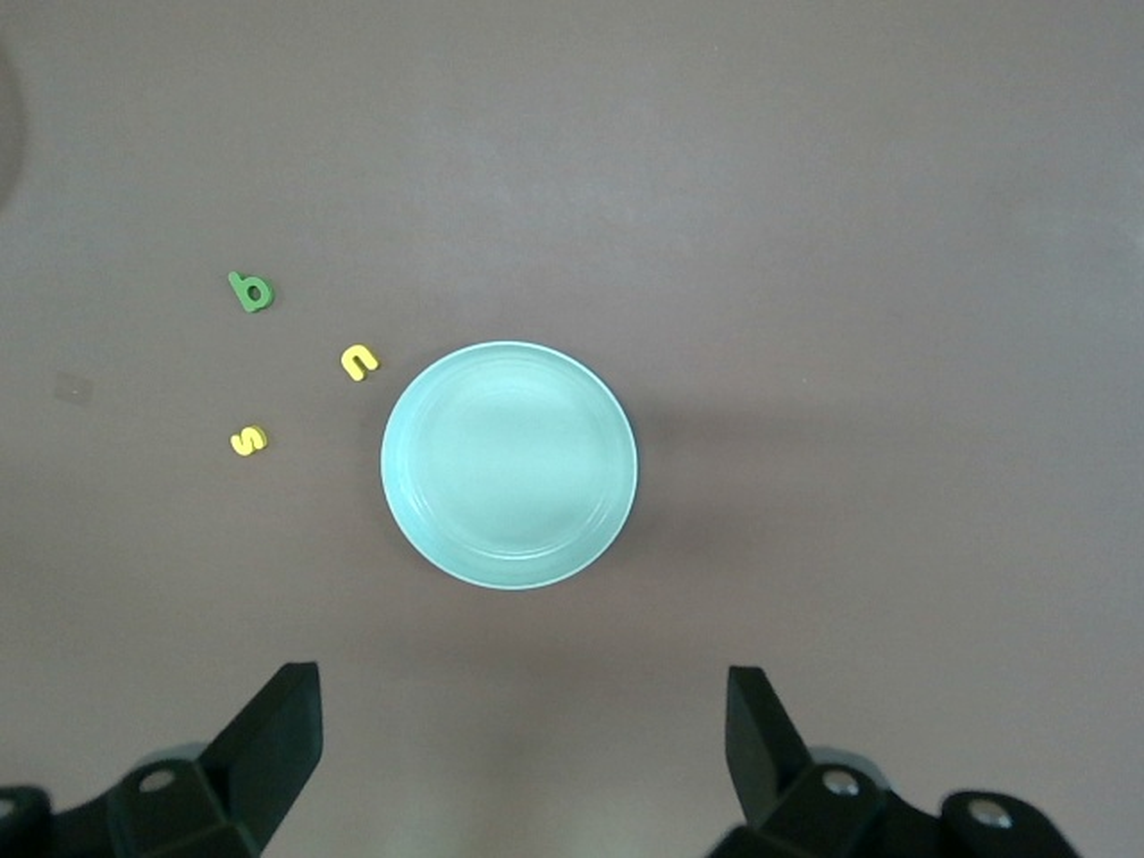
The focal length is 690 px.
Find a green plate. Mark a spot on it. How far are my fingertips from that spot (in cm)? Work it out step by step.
Where the fingertips would meet: at (530, 683), depth ≈ 16.4 cm
Green plate: at (510, 467), depth ≈ 55.6 cm
Forward = object depth − fingertip depth = 55.6 − 16.4 = 39.2 cm
Right of the fingertips ≈ -4.2 cm
Down from the fingertips ≈ -3.1 cm
Distance = √(forward² + right² + down²) = √(39.2² + (-4.2)² + (-3.1)²) = 39.5 cm
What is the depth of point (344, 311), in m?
0.539
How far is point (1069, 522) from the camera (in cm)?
56.2
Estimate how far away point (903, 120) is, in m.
0.505
